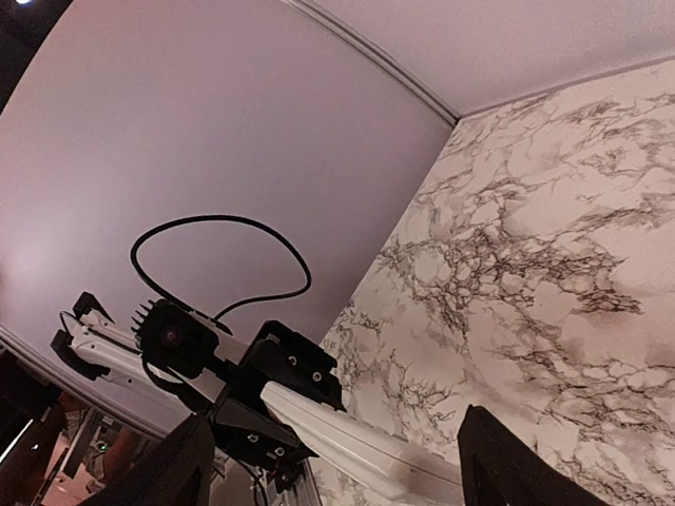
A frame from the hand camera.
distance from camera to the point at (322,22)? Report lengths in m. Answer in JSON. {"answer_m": 0.715}
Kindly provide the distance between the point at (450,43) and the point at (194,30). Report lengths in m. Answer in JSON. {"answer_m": 0.535}
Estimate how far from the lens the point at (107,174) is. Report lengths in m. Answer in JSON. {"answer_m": 0.652}
